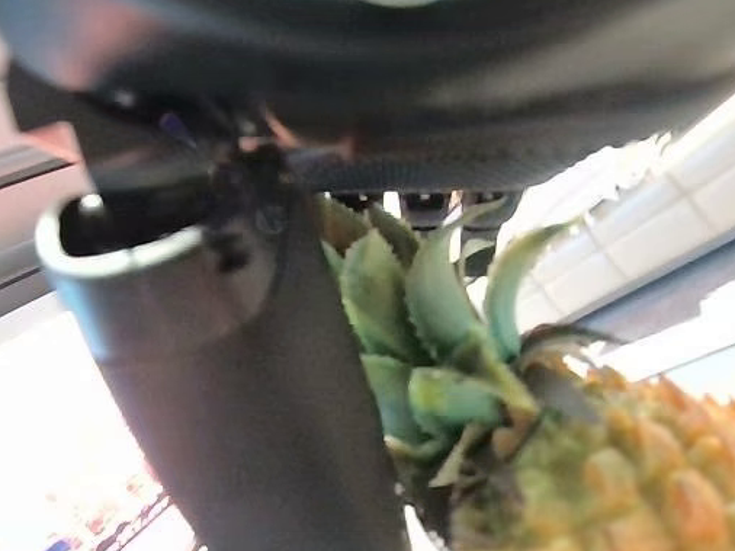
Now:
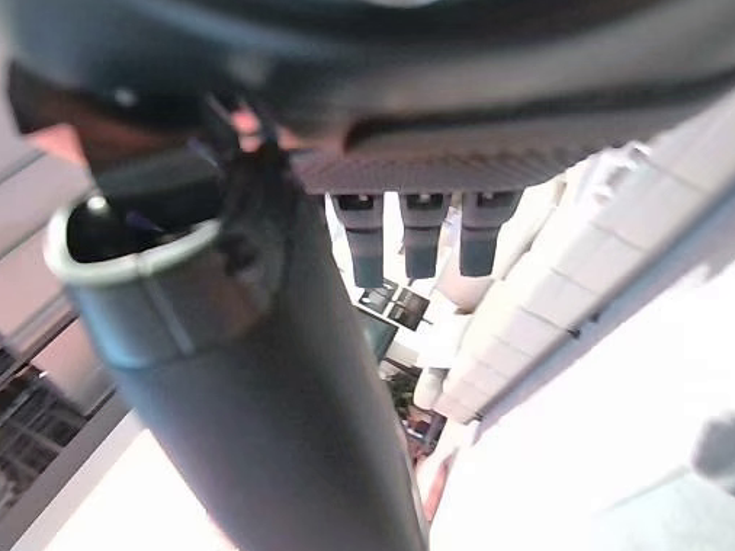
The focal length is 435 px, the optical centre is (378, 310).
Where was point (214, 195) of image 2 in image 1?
on the gripper
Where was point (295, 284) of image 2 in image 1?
on the gripper
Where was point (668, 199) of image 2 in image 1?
[594, 271]
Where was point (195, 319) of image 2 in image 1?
on the gripper
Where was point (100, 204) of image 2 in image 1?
on the gripper
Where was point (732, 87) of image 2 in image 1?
on the gripper
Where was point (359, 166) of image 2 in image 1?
on the gripper
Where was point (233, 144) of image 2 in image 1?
on the gripper
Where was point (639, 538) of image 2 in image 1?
hidden
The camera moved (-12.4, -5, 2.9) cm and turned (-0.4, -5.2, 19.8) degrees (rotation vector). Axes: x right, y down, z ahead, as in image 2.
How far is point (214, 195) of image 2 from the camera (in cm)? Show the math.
Match in image 1: it moves with the camera, so can't triangulate
Estimated depth ≈ 5.6 cm
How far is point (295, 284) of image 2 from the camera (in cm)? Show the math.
Match in image 1: it moves with the camera, so can't triangulate
Estimated depth ≈ 6.1 cm
